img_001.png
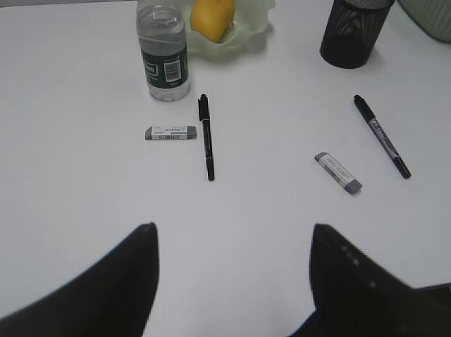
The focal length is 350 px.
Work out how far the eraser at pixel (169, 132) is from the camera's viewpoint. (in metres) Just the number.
0.441
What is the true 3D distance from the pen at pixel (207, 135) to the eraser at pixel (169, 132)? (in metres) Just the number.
0.049
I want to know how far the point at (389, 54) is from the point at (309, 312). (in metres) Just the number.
0.440
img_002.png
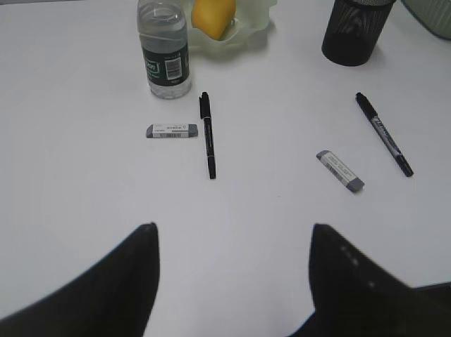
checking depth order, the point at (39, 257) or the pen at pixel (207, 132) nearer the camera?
point at (39, 257)
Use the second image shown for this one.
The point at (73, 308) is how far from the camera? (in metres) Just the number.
0.070
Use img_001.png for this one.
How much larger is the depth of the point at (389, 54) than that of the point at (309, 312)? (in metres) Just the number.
0.245
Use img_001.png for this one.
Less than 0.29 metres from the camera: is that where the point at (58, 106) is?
No
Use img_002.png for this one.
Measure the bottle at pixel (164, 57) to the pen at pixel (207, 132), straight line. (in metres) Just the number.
0.107
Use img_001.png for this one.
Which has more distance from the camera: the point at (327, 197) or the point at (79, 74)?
point at (79, 74)
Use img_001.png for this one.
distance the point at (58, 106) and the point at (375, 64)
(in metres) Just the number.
0.481
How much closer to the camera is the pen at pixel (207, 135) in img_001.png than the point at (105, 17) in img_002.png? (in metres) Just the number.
0.165
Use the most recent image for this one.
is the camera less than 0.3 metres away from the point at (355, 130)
No
